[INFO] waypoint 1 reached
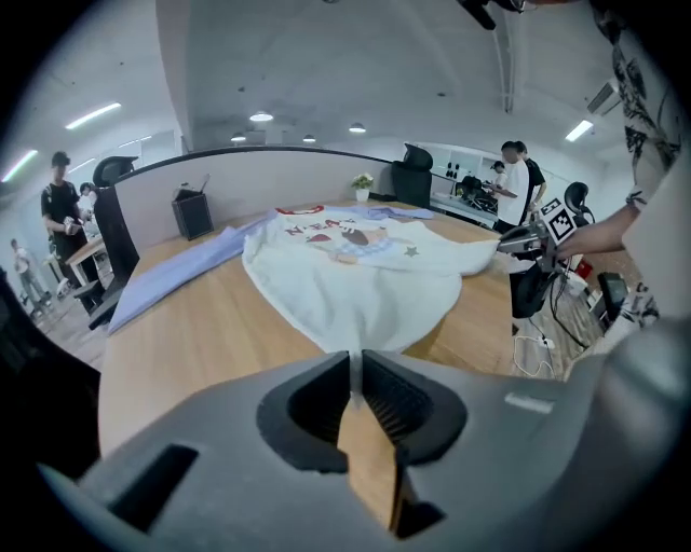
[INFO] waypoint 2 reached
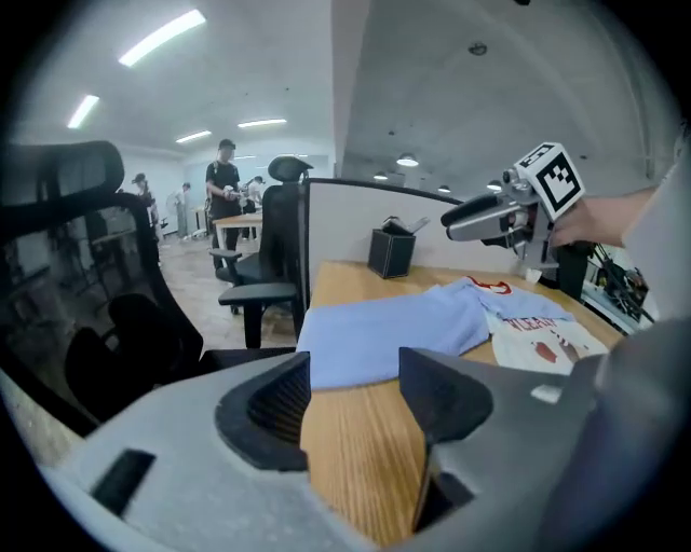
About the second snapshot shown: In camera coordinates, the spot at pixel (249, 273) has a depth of 39.8 inches.
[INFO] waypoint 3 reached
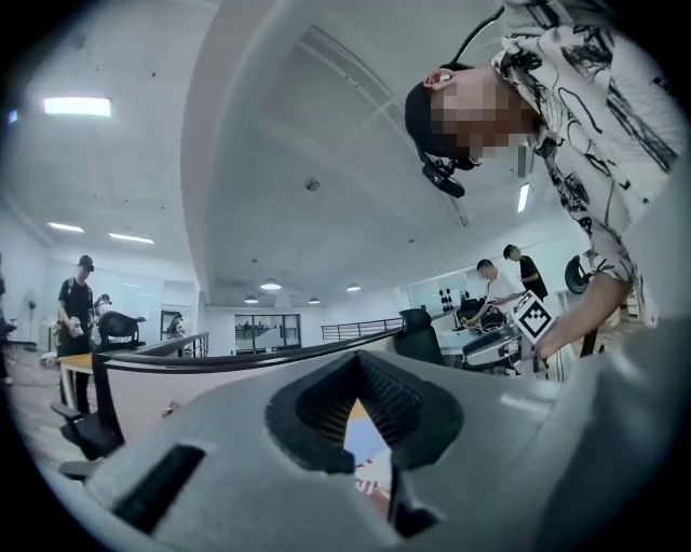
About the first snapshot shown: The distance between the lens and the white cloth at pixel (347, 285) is 9.2 inches.
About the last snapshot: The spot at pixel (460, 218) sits 161.8 inches from the camera.
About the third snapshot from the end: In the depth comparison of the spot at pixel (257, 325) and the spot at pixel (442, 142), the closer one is the spot at pixel (257, 325).
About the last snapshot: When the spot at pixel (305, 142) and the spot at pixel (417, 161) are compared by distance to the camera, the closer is the spot at pixel (305, 142).
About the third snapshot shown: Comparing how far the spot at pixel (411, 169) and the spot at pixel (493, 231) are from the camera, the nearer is the spot at pixel (411, 169).
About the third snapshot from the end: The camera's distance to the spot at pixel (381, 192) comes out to 43.5 inches.
